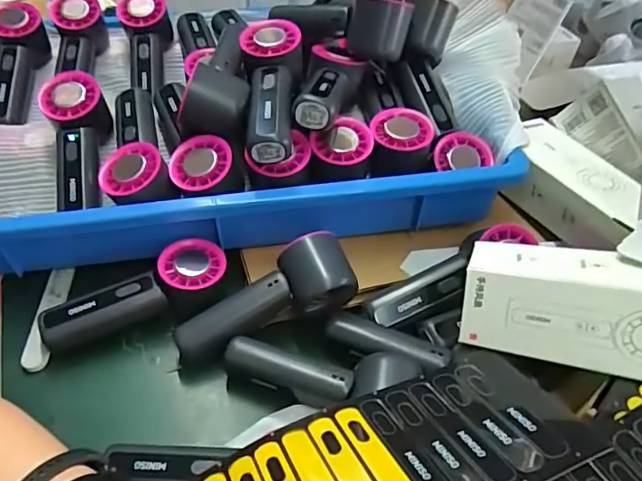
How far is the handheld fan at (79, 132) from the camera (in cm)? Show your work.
Edges: (68, 70), (92, 208)
True size ≈ 13.4 cm
Apparent size = √((92 − 68)² + (208 − 70)²) = 140 px
Focal length ≈ 520 px
Depth = focal length × true size / apparent size = 520 × 13.4 / 140 = 49.8 cm
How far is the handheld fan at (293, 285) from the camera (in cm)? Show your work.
Edges: (173, 332), (348, 261)
True size ≈ 15.9 cm
Apparent size = √((348 − 173)² + (332 − 261)²) = 189 px
Depth = focal length × true size / apparent size = 520 × 15.9 / 189 = 43.7 cm
